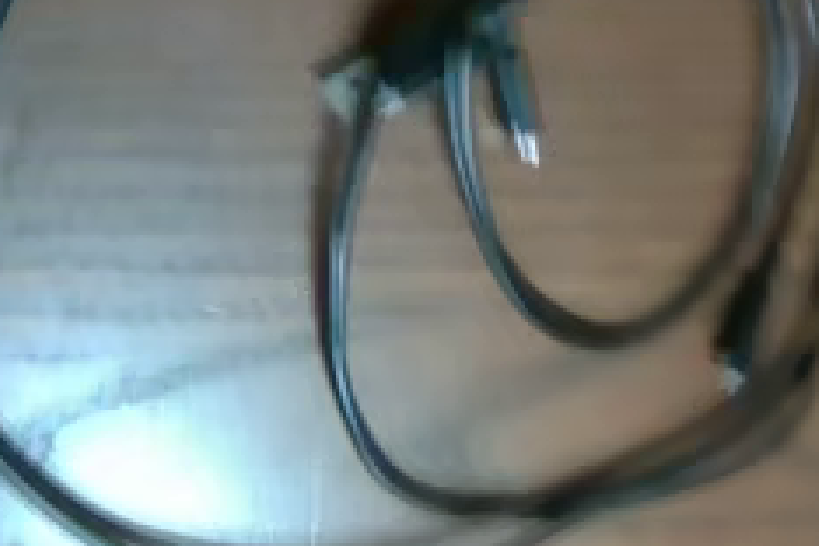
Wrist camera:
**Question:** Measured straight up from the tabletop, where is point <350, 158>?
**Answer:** 0.000 meters

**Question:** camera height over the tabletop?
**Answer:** 0.219 meters

